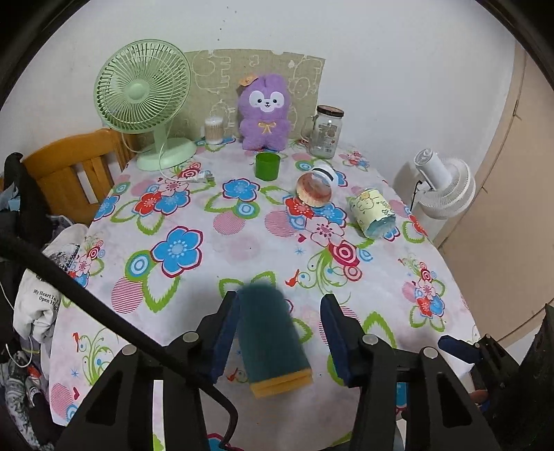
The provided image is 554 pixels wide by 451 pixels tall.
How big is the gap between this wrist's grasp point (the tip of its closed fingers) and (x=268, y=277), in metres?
0.157

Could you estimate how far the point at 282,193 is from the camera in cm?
41.7

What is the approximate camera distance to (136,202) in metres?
0.362

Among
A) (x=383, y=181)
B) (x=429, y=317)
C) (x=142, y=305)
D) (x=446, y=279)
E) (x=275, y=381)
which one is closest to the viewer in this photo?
(x=275, y=381)

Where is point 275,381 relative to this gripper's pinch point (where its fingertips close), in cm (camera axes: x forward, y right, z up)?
(1.3, -0.3, -7.6)

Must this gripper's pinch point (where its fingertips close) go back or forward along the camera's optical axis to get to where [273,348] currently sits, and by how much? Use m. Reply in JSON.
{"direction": "forward", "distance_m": 0.033}

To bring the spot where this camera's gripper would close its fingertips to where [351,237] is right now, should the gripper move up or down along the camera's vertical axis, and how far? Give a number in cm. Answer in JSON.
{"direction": "up", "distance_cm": 4.2}

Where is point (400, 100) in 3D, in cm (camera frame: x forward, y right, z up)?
(54.8, 43.8, 51.3)

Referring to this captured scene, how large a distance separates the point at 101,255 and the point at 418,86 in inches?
40.87

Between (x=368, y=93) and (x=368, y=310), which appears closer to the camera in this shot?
(x=368, y=310)

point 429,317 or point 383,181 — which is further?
point 383,181

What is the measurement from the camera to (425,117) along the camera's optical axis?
0.599 meters

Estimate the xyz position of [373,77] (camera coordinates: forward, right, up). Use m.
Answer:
(0.489, 0.307, 0.534)

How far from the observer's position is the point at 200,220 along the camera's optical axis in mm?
345

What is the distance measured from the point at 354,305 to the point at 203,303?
0.200 metres

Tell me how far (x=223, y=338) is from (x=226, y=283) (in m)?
0.200

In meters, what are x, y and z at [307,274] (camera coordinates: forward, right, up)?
(0.297, 0.040, -0.045)

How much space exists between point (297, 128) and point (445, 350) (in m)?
0.671

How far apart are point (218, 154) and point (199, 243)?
312 mm

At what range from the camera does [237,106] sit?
52.3 centimetres

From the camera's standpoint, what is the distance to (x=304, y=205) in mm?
399

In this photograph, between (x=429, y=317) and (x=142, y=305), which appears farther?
(x=429, y=317)

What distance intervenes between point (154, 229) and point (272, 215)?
21.1cm

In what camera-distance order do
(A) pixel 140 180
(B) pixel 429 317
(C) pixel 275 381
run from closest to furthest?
(C) pixel 275 381 → (B) pixel 429 317 → (A) pixel 140 180

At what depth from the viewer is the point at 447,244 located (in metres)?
1.069

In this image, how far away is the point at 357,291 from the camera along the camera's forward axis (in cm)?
28.5

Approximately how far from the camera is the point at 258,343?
16.7 cm
